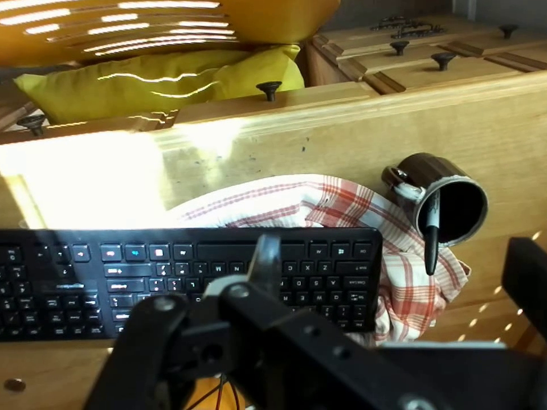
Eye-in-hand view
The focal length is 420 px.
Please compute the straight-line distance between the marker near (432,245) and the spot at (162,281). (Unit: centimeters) Around 27.8 cm.
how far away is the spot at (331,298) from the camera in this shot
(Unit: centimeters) Around 46.2 cm.
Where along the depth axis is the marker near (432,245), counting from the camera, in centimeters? Around 37.8 cm.
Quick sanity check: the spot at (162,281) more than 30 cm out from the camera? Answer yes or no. Yes.
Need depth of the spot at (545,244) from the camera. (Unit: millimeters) Around 518 mm.
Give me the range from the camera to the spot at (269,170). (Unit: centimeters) Around 44.2 cm.
